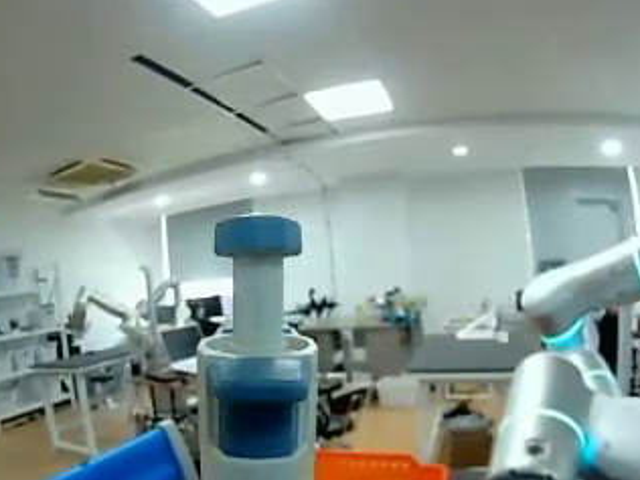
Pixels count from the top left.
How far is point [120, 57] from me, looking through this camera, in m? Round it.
2.2 m
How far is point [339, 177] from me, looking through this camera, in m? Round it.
5.5 m
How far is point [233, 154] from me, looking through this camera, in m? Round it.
4.4 m
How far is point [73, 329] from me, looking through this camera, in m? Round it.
2.8 m
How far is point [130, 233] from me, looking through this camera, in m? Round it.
6.0 m
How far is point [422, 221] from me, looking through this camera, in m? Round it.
5.4 m
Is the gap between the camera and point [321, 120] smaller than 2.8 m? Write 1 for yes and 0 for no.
0
